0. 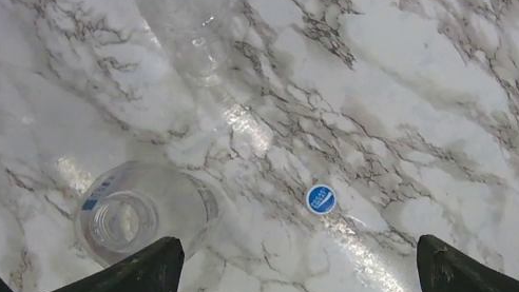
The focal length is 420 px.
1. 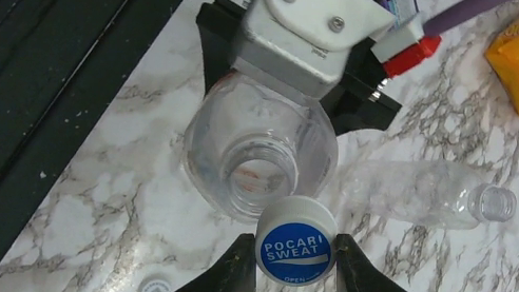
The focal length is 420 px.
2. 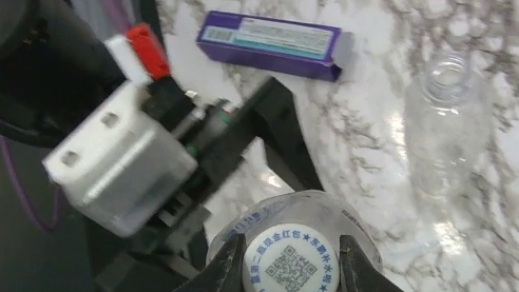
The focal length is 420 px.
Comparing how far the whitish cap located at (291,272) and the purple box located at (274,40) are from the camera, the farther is the purple box.
